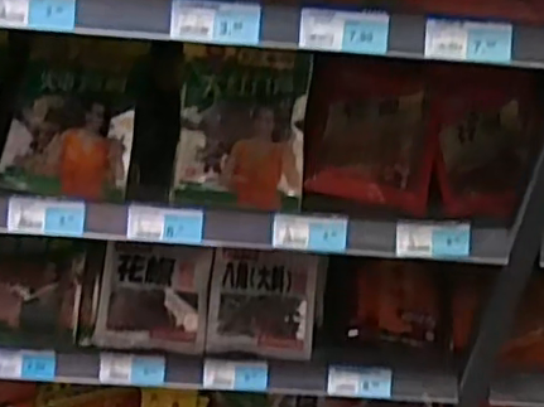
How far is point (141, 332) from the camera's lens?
0.874m

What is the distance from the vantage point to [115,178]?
745mm

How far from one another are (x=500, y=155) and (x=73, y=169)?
0.468m

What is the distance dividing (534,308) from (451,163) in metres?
0.276

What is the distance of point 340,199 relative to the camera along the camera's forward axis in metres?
0.768

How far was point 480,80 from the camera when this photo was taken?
2.831 feet

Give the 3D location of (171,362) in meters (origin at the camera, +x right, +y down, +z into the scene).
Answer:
(-0.122, 0.191, 0.875)

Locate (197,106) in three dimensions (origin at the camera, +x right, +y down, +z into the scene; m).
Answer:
(-0.077, -0.100, 0.737)

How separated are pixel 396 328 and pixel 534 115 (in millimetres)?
304

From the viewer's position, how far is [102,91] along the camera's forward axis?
2.498 ft

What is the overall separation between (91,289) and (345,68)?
404 millimetres

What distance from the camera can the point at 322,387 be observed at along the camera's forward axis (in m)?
0.895

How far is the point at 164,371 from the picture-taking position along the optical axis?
870 millimetres

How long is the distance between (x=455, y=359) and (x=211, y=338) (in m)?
0.298

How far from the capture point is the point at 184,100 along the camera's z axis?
737 mm

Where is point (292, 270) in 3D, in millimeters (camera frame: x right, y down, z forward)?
(25, 82, 897)

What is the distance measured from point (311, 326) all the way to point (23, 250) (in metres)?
0.364

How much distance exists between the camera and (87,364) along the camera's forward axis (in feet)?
2.842
